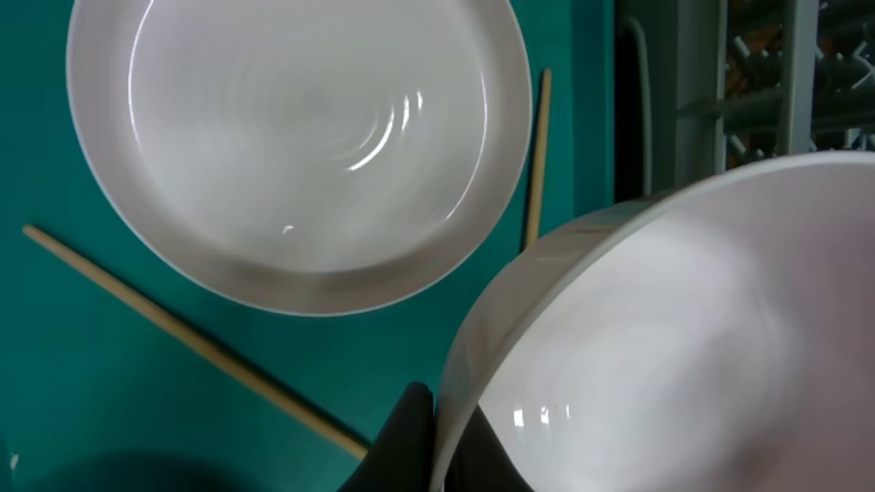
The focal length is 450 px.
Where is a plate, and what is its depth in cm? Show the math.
Location: (302, 127)
Endpoints: (86, 157), (524, 157)
Size in the image = 524 − 86 = 438 px
Actual size ≈ 18.5 cm
Distance from the camera = focal length × actual size ÷ size in the image = 450 × 18.5 ÷ 438 = 19.0 cm
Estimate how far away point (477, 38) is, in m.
0.213
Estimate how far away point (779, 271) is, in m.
0.109
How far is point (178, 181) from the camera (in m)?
0.190
